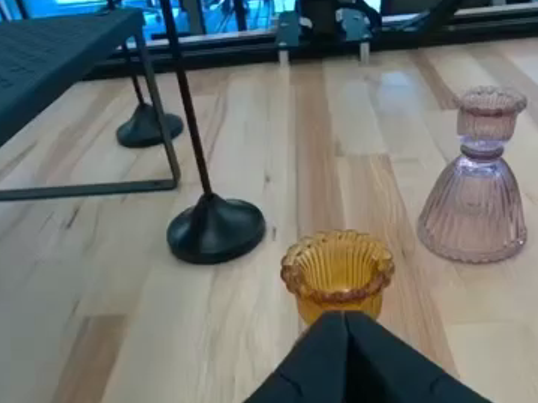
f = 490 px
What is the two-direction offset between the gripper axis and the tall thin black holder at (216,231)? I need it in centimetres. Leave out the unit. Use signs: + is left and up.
6.9, -4.4
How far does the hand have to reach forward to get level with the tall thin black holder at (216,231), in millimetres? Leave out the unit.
220
